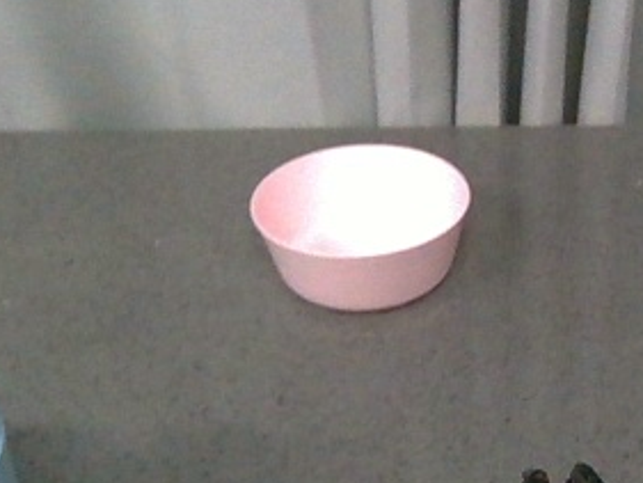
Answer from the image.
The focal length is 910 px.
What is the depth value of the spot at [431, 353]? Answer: 17.9 inches
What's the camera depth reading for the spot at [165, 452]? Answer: 16.4 inches
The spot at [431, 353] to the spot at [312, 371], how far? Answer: 2.3 inches
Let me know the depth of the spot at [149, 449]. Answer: 16.5 inches
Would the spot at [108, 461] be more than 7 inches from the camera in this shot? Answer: Yes
